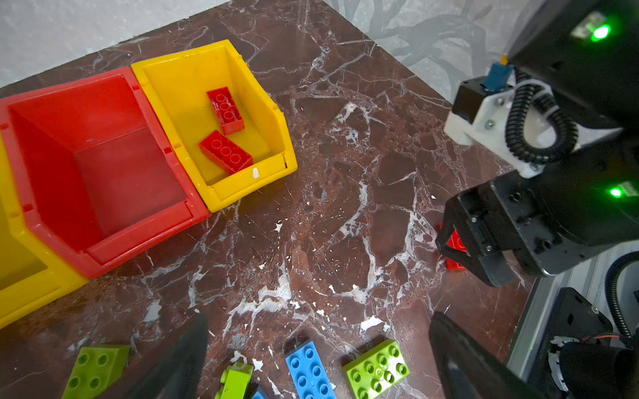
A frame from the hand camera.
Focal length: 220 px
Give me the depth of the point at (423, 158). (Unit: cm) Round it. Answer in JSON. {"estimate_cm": 38}
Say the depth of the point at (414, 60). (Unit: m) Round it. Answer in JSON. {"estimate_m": 0.50}
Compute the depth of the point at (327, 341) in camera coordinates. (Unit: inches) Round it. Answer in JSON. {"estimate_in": 10}
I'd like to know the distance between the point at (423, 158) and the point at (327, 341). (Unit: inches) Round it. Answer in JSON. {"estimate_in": 12}
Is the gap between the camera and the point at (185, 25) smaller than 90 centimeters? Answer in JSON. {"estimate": true}
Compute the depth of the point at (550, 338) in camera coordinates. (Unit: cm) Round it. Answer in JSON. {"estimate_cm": 29}
